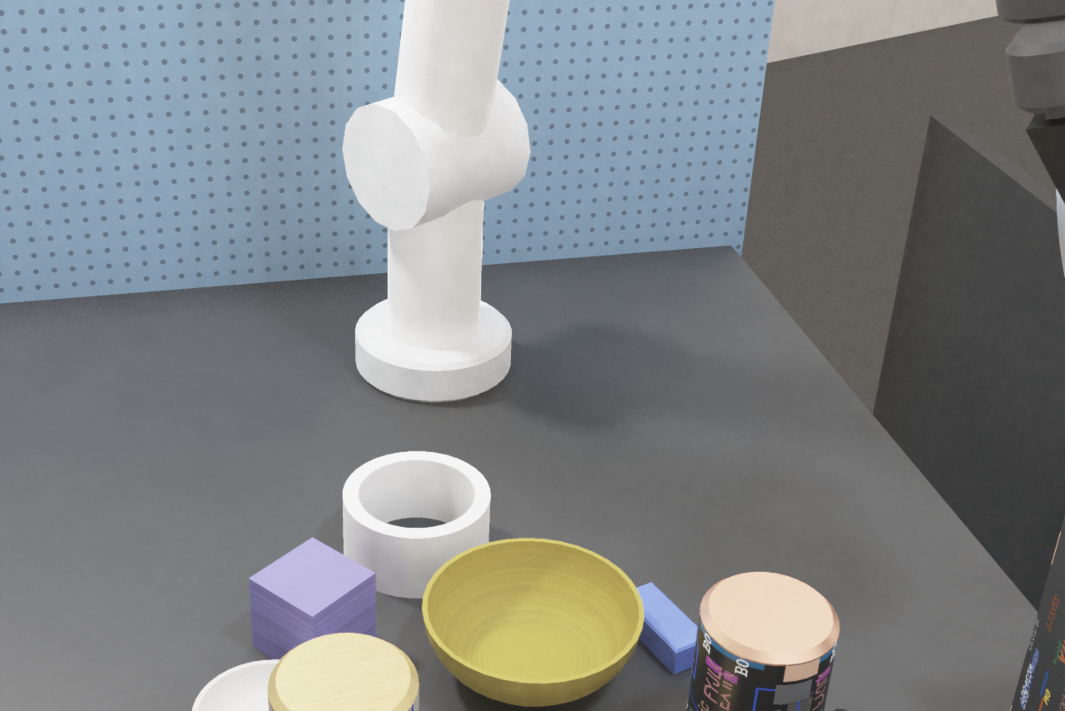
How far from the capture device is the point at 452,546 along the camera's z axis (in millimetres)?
952

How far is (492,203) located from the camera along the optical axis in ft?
4.401

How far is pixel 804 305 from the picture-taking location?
318.9cm

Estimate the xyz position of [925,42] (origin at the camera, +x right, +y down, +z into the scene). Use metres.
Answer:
(1.237, -0.983, 4.740)

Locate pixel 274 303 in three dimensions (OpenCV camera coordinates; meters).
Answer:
(-0.221, -0.045, 1.290)

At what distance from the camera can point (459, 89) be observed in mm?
1055

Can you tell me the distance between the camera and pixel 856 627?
37.81 inches

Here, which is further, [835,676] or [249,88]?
[249,88]

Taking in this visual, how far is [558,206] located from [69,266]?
1.403ft

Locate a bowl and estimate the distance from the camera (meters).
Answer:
[532, 620], 0.944 meters

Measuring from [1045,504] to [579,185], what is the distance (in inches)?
19.50

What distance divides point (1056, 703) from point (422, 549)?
38.2cm

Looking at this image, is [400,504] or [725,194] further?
[725,194]

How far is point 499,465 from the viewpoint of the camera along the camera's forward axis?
1097mm

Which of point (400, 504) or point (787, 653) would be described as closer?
point (787, 653)

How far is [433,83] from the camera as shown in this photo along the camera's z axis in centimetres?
105.2

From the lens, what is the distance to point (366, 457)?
1.098m

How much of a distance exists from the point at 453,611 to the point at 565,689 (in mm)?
109
